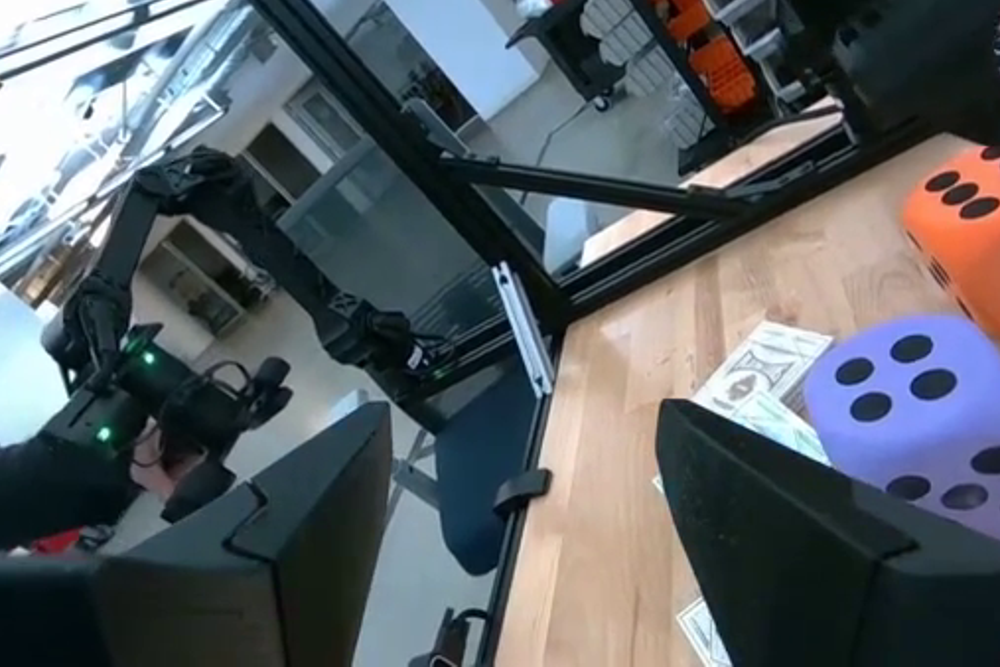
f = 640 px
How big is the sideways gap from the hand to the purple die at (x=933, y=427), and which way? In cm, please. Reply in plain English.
The lateral offset of the purple die at (x=933, y=427) from the gripper fingertips is 18 cm right.

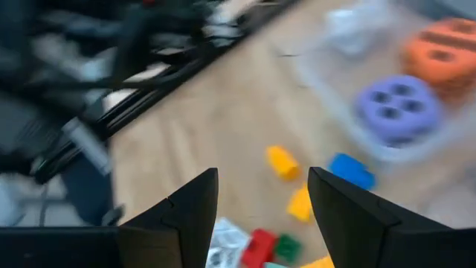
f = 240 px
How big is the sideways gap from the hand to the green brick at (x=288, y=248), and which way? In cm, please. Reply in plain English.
The lateral offset of the green brick at (x=288, y=248) from the gripper fingertips is 6 cm right.

